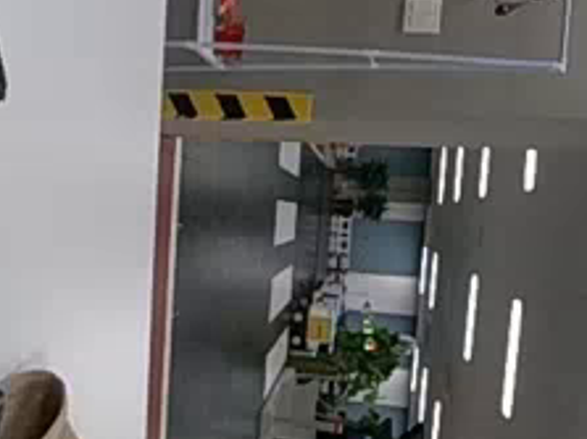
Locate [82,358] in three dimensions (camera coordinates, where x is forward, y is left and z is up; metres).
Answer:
(0.458, 0.177, -0.117)

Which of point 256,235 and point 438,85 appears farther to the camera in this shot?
point 256,235

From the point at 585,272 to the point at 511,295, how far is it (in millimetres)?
2046

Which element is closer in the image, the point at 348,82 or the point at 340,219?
the point at 348,82

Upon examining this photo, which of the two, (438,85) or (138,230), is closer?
(138,230)

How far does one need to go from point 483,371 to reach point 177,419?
5.254m

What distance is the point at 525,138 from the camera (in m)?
2.438

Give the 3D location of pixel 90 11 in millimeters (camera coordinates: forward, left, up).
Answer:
(446, 162, 166)

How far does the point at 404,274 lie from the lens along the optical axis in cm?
1297.7

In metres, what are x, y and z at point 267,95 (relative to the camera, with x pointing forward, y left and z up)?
(2.131, 0.104, 0.455)

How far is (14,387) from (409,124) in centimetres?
204.5

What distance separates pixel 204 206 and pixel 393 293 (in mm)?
9927

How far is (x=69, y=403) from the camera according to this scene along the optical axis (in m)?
0.441

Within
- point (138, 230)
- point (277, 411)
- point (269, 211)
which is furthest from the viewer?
point (277, 411)

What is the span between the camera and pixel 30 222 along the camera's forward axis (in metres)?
0.375

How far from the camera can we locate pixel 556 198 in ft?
17.962

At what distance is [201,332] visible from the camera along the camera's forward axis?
12.392 feet

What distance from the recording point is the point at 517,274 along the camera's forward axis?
21.353ft

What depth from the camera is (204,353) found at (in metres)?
3.905

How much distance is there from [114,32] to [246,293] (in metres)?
4.849

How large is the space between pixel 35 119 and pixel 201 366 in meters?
3.637

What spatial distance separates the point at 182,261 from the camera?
10.895 ft

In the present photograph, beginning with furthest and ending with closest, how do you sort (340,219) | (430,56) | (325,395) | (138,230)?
(340,219) → (325,395) → (430,56) → (138,230)
